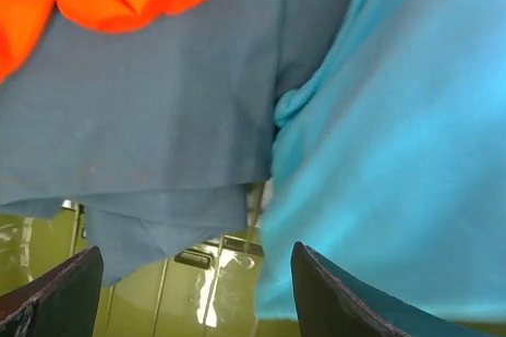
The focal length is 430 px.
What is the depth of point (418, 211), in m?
0.145
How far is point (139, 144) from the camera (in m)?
0.218
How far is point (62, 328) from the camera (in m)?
0.108
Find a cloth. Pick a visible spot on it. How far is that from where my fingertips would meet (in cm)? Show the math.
Where the fingertips would meet: at (194, 257), depth ≈ 14.9 cm
Cloth: at (145, 124), depth ≈ 21.5 cm
Forward = object depth - fingertip depth = 21.5 - 14.9 = 6.6 cm
Right of the fingertips ≈ -2.5 cm
Down from the fingertips ≈ -5.8 cm
Straight-line distance = √(forward² + right² + down²) = √(6.6² + (-2.5)² + (-5.8)²) = 9.1 cm
